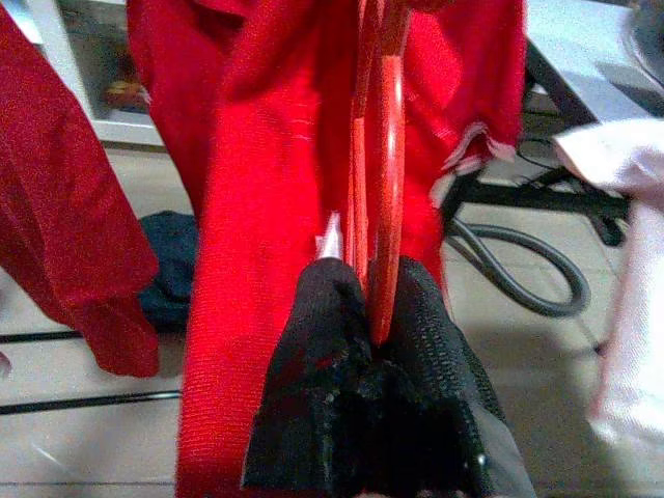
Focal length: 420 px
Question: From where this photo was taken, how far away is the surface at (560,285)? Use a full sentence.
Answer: The range from the camera to the surface at (560,285) is 1070 millimeters.

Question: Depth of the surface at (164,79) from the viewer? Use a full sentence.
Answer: The range from the camera to the surface at (164,79) is 414 millimeters.

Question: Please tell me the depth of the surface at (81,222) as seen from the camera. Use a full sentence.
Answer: Looking through the camera, the surface at (81,222) is about 328 millimeters away.

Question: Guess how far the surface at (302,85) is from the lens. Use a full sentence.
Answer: The distance between the lens and the surface at (302,85) is 169 millimeters.

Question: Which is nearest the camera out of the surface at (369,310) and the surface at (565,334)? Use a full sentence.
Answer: Of the surface at (565,334) and the surface at (369,310), the one nearer the lens is the surface at (369,310).

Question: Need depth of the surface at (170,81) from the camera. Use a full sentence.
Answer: From where the picture was taken, the surface at (170,81) is about 417 millimeters away.

